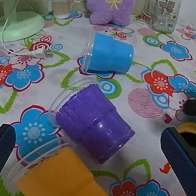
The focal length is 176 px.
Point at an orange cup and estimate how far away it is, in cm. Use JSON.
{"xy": [65, 187], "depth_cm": 11.5}
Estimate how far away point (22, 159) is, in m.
0.19
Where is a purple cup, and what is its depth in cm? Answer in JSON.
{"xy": [94, 122], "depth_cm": 17.0}
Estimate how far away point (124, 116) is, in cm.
24.4
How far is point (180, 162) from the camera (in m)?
0.08
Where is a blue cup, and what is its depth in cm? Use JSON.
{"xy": [109, 55], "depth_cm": 28.1}
